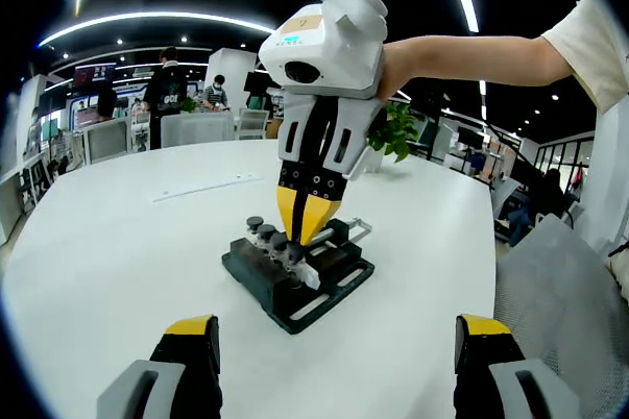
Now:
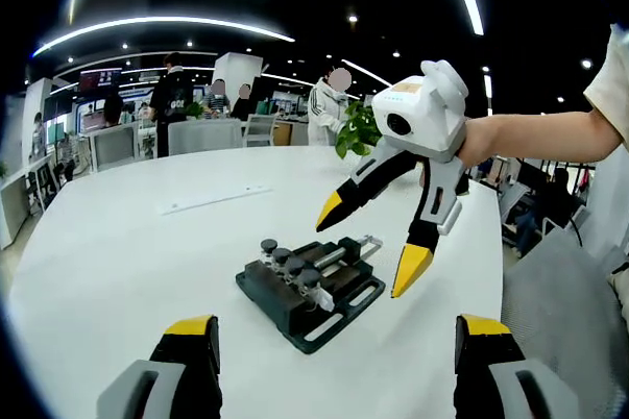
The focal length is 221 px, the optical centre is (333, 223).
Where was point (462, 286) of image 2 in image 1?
[455, 271]
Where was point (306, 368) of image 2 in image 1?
[293, 349]
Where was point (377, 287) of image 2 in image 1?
[365, 269]
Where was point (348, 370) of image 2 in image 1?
[336, 352]
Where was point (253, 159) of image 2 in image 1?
[245, 151]
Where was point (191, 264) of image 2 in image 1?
[179, 246]
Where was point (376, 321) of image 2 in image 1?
[365, 303]
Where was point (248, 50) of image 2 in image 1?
[242, 46]
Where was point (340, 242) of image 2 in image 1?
[328, 223]
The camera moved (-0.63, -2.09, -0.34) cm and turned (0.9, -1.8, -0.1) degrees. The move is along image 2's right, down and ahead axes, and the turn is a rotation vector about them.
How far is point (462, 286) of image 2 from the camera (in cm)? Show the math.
In image 1: (455, 271)
Lens distortion: too large to triangulate
Estimated depth ≈ 31.6 cm
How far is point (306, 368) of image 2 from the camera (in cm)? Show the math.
In image 1: (293, 349)
Lens distortion: too large to triangulate
Estimated depth ≈ 17.1 cm
